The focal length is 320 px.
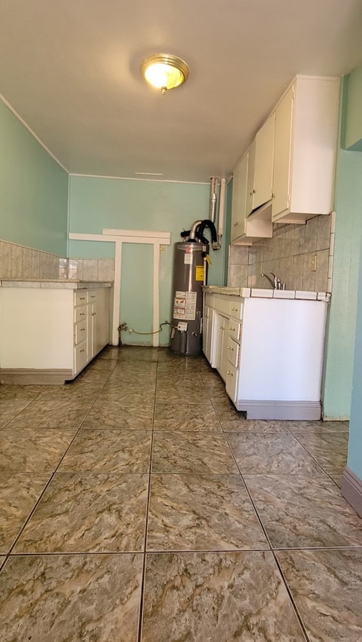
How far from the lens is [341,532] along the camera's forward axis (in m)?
1.16

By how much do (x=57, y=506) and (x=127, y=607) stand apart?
51 cm

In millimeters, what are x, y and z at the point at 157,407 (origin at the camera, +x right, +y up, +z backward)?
(-159, -595, -2252)

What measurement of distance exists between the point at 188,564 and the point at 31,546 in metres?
0.50

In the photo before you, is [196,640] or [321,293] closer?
[196,640]

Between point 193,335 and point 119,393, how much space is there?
1647 millimetres

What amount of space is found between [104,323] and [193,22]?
2967 mm

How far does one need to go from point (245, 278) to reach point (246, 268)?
139 millimetres

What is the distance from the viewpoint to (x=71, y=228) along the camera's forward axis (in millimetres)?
4270

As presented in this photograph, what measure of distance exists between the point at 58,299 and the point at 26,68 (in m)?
1.57

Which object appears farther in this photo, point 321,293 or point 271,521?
point 321,293

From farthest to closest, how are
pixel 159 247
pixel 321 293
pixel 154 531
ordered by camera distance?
pixel 159 247 > pixel 321 293 > pixel 154 531

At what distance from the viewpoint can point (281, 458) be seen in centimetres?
164

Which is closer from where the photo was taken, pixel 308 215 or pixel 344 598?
pixel 344 598

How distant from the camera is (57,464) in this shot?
153cm

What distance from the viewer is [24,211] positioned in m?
2.95

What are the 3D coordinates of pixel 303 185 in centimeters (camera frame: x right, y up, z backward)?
(80, 88, -204)

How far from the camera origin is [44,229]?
137 inches

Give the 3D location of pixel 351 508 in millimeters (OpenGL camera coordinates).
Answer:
(674, -740, -1283)

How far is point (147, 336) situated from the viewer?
4.50 metres

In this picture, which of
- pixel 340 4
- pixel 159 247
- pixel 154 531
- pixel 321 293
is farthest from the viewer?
pixel 159 247

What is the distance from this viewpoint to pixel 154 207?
428 centimetres

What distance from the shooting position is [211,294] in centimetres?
339
